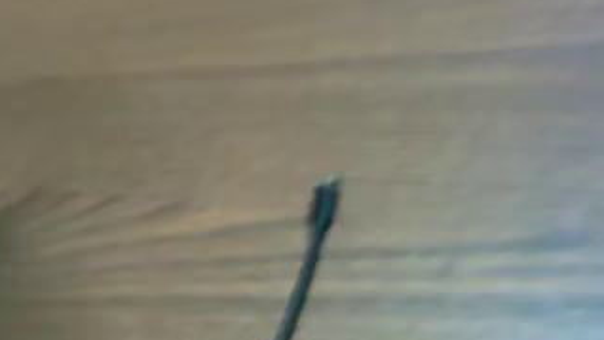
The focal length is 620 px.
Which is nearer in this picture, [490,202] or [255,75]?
[490,202]

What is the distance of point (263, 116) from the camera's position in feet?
1.140

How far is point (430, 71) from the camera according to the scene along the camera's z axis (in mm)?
325

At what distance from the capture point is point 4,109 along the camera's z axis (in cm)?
43.7

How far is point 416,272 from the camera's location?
0.279 metres

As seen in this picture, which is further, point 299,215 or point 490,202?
point 299,215

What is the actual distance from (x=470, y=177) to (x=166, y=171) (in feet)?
0.536

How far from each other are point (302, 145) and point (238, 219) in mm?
51

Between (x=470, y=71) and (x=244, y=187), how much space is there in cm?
12.5

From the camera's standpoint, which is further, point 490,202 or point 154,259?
point 154,259

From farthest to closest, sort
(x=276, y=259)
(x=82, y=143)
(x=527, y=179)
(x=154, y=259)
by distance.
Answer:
(x=82, y=143) > (x=154, y=259) > (x=276, y=259) > (x=527, y=179)

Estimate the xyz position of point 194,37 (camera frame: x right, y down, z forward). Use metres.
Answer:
(-0.071, -0.087, 0.398)

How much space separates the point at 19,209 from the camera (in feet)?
1.249

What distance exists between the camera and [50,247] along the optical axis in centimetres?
35.6

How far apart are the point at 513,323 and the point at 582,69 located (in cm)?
12.0

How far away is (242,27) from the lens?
1.269ft

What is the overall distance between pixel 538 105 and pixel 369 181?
8.0 cm

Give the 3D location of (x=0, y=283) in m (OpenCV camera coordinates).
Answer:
(-0.186, 0.071, 0.355)

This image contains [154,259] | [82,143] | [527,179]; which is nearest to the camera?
[527,179]

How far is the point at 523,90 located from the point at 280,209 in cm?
12.5

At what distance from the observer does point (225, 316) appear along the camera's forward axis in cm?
29.7

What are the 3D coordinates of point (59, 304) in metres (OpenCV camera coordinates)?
(-0.138, 0.077, 0.334)

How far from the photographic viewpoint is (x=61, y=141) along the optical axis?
397 millimetres
